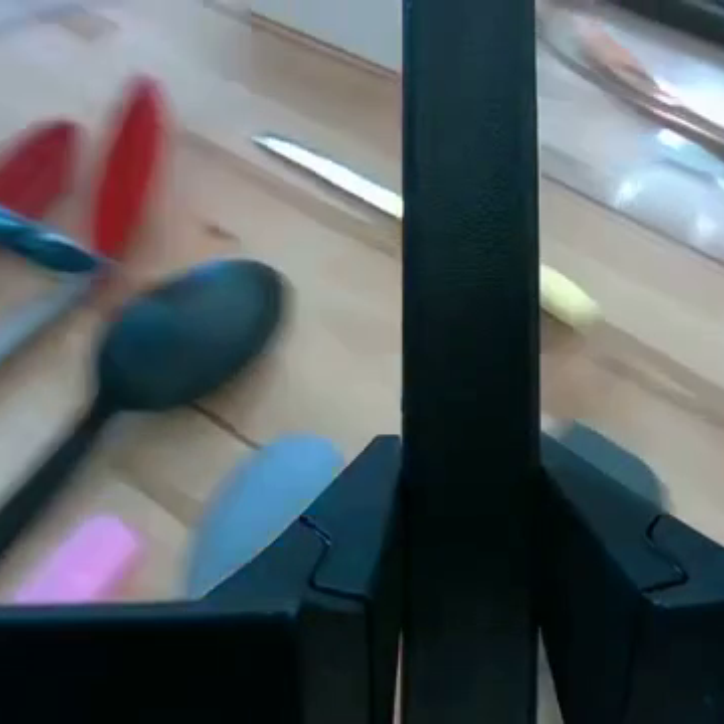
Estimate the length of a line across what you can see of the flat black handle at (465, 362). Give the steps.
True size ≈ 1.9 cm
Opposite edges: (403, 362), (537, 362)
Apparent size = 537 − 403 = 134 px
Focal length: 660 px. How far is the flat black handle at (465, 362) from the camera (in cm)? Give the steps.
Depth = focal length × true size ÷ apparent size = 660 × 1.9 ÷ 134 = 9.4 cm
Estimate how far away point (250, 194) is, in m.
0.364
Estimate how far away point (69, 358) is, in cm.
32.3
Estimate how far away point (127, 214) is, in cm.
33.3
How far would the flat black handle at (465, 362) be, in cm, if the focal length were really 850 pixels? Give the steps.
Depth = focal length × true size ÷ apparent size = 850 × 1.9 ÷ 134 = 12.1 cm
